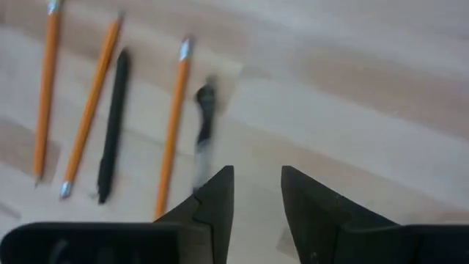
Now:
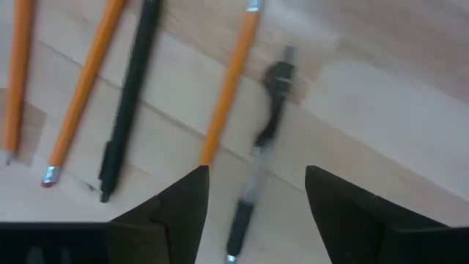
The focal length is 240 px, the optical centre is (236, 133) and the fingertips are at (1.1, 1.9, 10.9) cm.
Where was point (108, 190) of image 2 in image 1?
[103, 195]
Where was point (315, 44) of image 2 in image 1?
[228, 71]
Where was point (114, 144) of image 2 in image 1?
[106, 159]
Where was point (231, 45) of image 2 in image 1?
[175, 80]
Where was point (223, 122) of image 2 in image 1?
[175, 133]
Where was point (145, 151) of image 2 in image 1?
[127, 163]
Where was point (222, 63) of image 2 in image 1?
[170, 93]
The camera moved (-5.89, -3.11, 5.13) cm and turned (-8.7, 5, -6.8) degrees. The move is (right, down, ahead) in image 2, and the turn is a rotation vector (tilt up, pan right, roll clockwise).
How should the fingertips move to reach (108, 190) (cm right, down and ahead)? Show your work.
Same point in image 1: (103, 195)
Lens distortion: small
Without the rotation = (103, 195) rotated by (8.7, -5, 6.8) degrees = (73, 142)
Disparity in y = 142 - 190 = -48 px
Pixels from centre = 142 - 133 = 9 px
Depth = (focal length · move down - pixels from centre · move ahead) / disparity = (240 · (-3.11) - 9 · 5.13) / (-48) = (-746.4 - 46.17) / (-48) = -792.57 / (-48) = 16.5 cm
Right of the camera = (x - centre x) · depth / focal length = (108 - 236) · 16.5 / 240 = -8.8 cm
Down from the camera = (y - centre y) · depth / focal length = (190 - 133) · 16.5 / 240 = 3.9 cm
Offset = (right, down, depth) - fingertips = (-8.8, 3.9, 16.5) - (1.1, 1.9, 10.9) = (-9.9, 2.0, 5.6) cm
Is that point where the fingertips would close? no
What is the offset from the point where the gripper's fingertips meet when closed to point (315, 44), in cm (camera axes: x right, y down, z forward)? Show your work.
Same point in image 1: (228, 71)
Lens distortion: small
Without the rotation = (228, 71) rotated by (8.7, -5, 6.8) degrees = (216, 28)
Disparity in x = 216 - 315 = -99 px
Pixels from centre = 216 - 236 = -20 px
Depth = (focal length · move right - pixels from centre · move ahead) / disparity = (240 · (-5.89) - (-20) · 5.13) / (-99) = (-1413.6 - (-102.6)) / (-99) = -1311 / (-99) = 13.2 cm
Right of the camera = (x - centre x) · depth / focal length = (315 - 236) · 13.2 / 240 = 4.3 cm
Down from the camera = (y - centre y) · depth / focal length = (44 - 133) · 13.2 / 240 = -4.9 cm
Offset = (right, down, depth) - fingertips = (4.3, -4.9, 13.2) - (1.1, 1.9, 10.9) = (3.2, -6.8, 2.3) cm
Is that point where the fingertips would close? no
